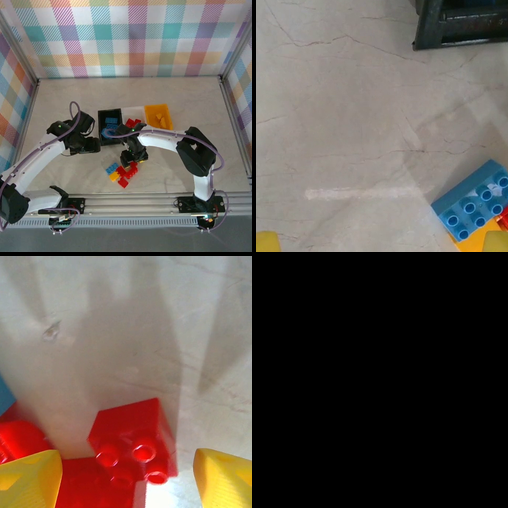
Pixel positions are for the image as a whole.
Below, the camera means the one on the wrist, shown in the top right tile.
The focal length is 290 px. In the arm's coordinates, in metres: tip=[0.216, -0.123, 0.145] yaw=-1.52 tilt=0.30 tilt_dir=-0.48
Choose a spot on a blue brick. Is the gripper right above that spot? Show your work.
Blue brick: pixel (479, 199)
Where the gripper would land: (353, 150)
Error right in the image ≈ 0.094 m
Error up in the image ≈ -0.039 m
Image right, in the arm's axes = (cos(yaw), sin(yaw)) = (cos(-1.52), sin(-1.52)) = (0.051, -0.999)
Image up, in the arm's axes = (-sin(yaw), cos(yaw)) = (0.999, 0.051)
Move = error right × image right + error up × image up = 0.094 × (0.051, -0.999) + (-0.039) × (0.999, 0.051) = (-0.034, -0.096) m
Target = tip + move = (0.216, -0.123) + (-0.034, -0.096) = (0.182, -0.219) m
Distance to move = √((-0.034)² + (-0.096)²) = 0.102 m
Lined up (within 0.02 m)? 0.102 ≥ 0.02, so no
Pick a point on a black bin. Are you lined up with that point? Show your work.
Black bin: pixel (502, 23)
Where the gripper would land: (353, 150)
Error right in the image ≈ 0.089 m
Error up in the image ≈ 0.086 m
Image right, in the arm's axes = (cos(yaw), sin(yaw)) = (cos(-1.52), sin(-1.52)) = (0.051, -0.999)
Image up, in the arm's axes = (-sin(yaw), cos(yaw)) = (0.999, 0.051)
Move = error right × image right + error up × image up = 0.089 × (0.051, -0.999) + 0.086 × (0.999, 0.051) = (0.090, -0.085) m
Target = tip + move = (0.216, -0.123) + (0.090, -0.085) = (0.306, -0.208) m
Distance to move = √(0.090² + (-0.085)²) = 0.124 m
Lined up (within 0.02 m)? 0.124 ≥ 0.02, so no
